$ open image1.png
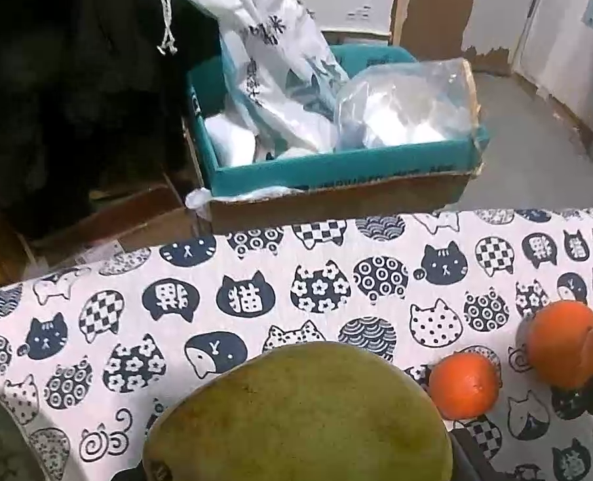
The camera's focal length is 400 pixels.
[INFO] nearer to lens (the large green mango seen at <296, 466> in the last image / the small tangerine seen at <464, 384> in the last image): the large green mango
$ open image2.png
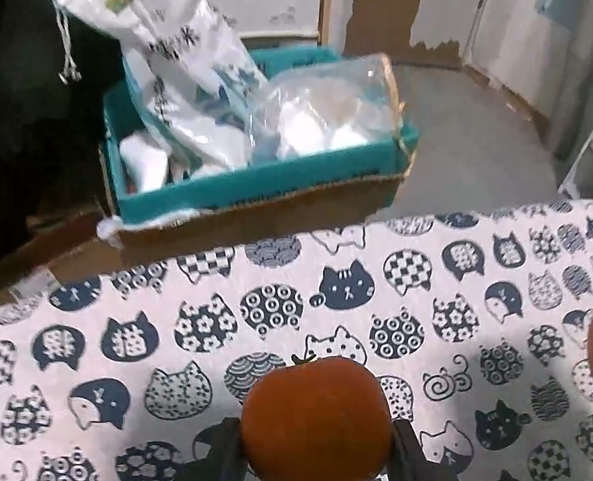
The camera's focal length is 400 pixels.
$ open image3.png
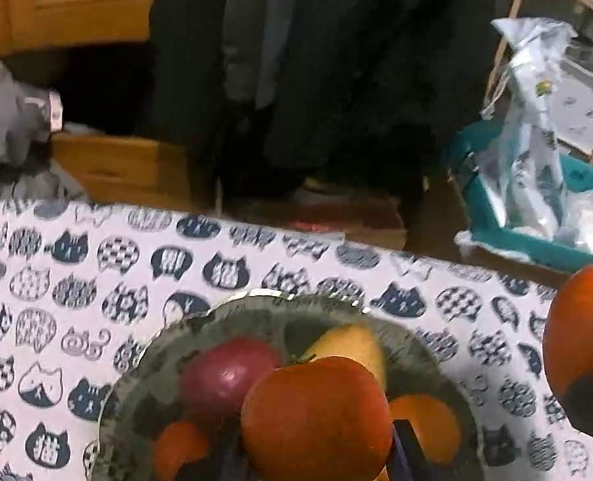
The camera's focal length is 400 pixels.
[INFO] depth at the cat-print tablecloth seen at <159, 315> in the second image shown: 9.8 in
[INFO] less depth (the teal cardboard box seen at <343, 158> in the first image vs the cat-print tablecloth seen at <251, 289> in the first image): the cat-print tablecloth
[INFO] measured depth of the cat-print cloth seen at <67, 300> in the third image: 11.9 in
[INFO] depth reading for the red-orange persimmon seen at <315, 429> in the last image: 3.5 in
